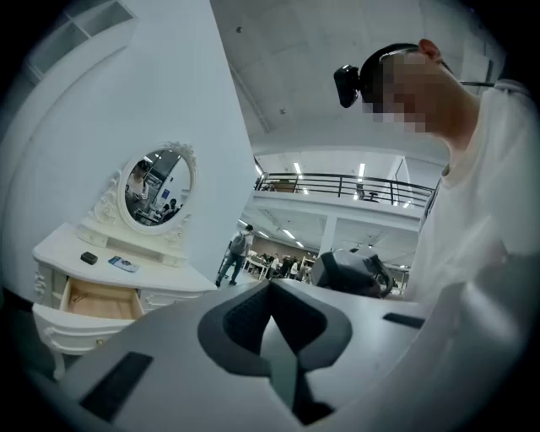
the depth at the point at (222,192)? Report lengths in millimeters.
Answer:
1203 millimeters.
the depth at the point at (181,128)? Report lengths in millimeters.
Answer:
720 millimeters.
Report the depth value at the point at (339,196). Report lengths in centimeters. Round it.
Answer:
295 centimeters.
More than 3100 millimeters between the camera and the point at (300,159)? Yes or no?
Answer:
Yes.
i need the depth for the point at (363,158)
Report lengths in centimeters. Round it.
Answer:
378 centimeters.
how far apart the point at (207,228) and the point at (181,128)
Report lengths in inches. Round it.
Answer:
34 inches.
